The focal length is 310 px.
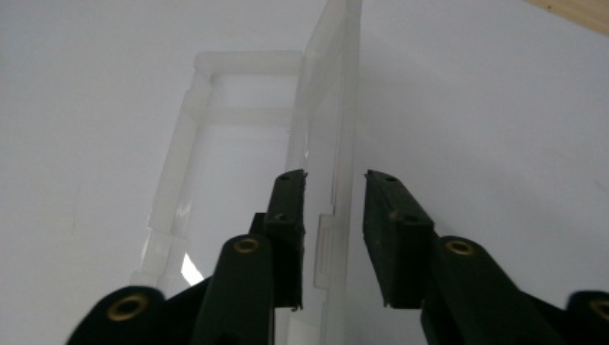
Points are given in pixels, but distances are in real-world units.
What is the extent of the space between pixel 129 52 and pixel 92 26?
2.08 inches

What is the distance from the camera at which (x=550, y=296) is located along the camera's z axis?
148 millimetres

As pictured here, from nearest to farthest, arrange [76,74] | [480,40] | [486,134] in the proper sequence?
[486,134] → [480,40] → [76,74]

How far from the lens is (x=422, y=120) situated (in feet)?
0.620

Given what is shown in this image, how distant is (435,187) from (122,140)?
0.203m

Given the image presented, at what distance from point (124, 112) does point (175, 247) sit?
0.359 feet

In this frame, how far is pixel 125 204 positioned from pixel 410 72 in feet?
0.655

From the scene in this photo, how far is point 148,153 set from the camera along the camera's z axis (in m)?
0.205

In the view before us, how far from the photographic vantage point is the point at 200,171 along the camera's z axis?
0.195 meters

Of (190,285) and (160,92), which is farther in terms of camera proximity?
(160,92)

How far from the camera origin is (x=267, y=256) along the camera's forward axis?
0.221 feet

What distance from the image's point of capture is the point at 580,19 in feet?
0.658

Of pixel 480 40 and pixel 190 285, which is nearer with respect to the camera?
pixel 190 285

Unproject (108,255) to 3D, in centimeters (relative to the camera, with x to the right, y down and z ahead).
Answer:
(-11.5, 4.9, 18.3)

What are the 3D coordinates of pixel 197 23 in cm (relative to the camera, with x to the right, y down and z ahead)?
(-8.4, -11.7, 24.4)

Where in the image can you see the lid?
(338, 108)

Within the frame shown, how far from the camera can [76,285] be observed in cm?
17.9

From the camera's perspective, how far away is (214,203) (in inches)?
7.34
